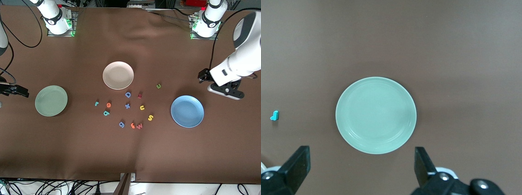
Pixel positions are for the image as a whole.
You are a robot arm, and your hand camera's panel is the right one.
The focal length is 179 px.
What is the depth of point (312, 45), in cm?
44.5
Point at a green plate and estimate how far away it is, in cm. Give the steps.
Pixel: (375, 114)
Edges: (340, 133), (411, 97)
Apparent size = √((411 - 340)² + (133 - 97)²) = 80 px
Real size ≈ 20.1 cm
Depth = focal length × real size / apparent size = 179 × 20.1 / 80 = 45.0 cm
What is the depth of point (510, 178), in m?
0.46
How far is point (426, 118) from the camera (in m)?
0.46
